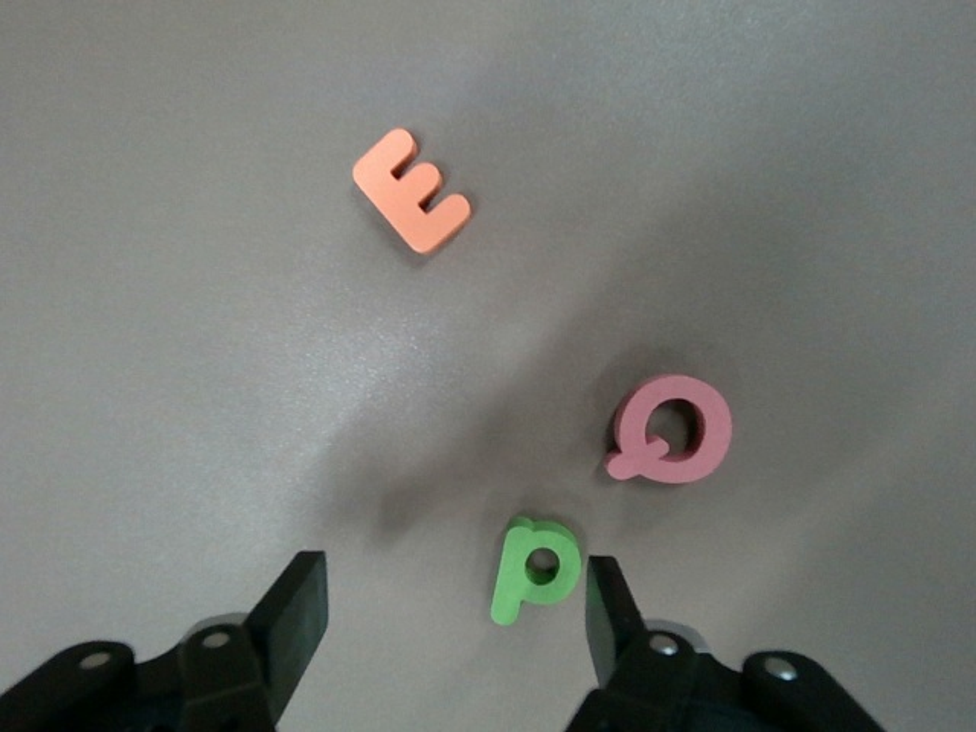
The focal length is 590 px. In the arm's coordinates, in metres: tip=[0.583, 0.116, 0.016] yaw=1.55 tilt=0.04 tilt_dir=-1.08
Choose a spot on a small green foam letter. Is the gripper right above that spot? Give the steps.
Small green foam letter: at (526, 580)
Going straight down, the gripper lands at: (462, 564)
Offset right in the image ≈ 0.020 m
Offset up in the image ≈ -0.003 m
Image right, in the arm's axes = (cos(yaw), sin(yaw)) = (cos(1.55), sin(1.55)) = (0.021, 1.000)
Image up, in the arm's axes = (-sin(yaw), cos(yaw)) = (-1.000, 0.021)
Move = offset right × image right + offset up × image up = 0.020 × (0.021, 1.000) + (-0.003) × (-1.000, 0.021) = (0.003, 0.020) m
Goal = tip + move = (0.583, 0.116) + (0.003, 0.020) = (0.586, 0.136) m
Length of the move = √(0.003² + 0.020²) = 0.02022 m
Lined up (within 0.02 m)? 0.02022 ≥ 0.02, so no
